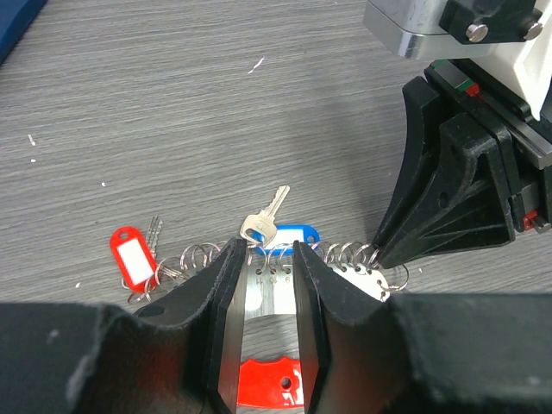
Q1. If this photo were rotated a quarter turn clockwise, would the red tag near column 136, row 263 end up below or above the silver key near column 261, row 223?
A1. Above

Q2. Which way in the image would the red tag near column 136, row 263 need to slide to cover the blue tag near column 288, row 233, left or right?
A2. Right

